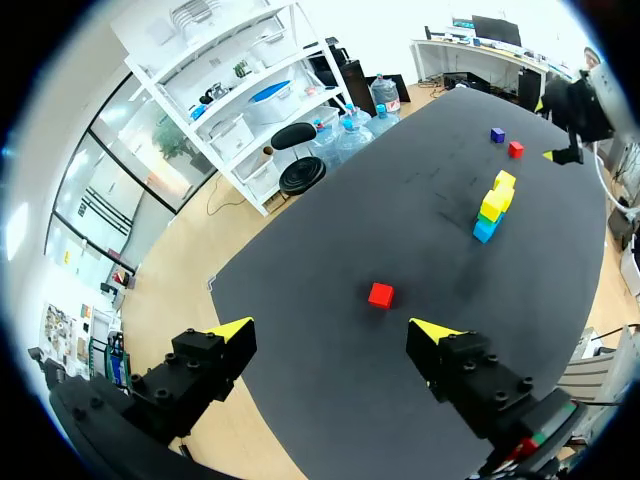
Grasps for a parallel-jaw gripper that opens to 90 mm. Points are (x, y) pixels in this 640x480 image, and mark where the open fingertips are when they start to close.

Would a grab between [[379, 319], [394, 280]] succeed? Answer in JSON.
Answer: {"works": true}

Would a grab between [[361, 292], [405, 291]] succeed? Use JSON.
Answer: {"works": true}

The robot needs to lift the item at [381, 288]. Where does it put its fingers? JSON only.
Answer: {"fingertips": [[367, 294], [398, 302]]}

